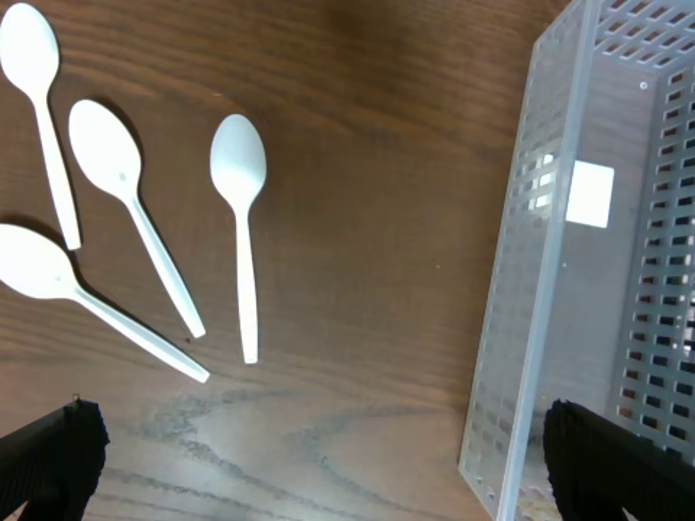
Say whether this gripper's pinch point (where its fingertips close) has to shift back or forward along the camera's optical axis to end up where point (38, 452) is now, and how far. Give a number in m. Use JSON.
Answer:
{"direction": "back", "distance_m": 0.023}

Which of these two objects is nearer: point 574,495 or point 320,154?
point 574,495

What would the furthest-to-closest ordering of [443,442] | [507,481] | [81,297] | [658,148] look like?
1. [658,148]
2. [443,442]
3. [81,297]
4. [507,481]

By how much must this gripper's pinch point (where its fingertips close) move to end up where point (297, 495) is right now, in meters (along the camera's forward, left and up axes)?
(0.221, 0.027, -0.126)

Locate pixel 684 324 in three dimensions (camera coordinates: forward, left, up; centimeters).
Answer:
(30.8, -21.3, -4.1)

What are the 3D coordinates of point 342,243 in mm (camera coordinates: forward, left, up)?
(326, 4, 12)

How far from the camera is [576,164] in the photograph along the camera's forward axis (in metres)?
0.353

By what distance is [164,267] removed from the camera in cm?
30.5

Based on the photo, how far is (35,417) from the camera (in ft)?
0.956

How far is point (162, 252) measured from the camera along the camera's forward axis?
306mm

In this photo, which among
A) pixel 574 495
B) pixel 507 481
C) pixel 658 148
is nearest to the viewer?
pixel 574 495

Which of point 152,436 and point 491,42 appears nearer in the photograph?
point 152,436

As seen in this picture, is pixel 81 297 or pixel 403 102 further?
pixel 403 102

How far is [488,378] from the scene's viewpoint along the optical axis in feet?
1.027

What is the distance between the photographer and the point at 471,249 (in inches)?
13.41

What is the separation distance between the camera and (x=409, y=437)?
328 mm

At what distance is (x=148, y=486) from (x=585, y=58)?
0.371 metres

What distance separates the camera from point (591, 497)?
8.4cm

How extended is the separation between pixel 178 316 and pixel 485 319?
211 millimetres

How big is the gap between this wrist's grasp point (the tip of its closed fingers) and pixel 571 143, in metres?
0.228

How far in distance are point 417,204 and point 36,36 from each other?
0.281 metres

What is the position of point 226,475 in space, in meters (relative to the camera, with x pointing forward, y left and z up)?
(0.309, 0.081, -0.144)

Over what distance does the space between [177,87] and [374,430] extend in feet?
0.889

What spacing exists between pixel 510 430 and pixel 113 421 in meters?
0.246

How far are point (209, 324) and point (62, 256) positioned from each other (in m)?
0.104

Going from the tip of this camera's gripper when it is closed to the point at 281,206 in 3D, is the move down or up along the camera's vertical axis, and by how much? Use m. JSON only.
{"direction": "up", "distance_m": 0.071}

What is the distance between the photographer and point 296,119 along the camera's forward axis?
1.066 feet
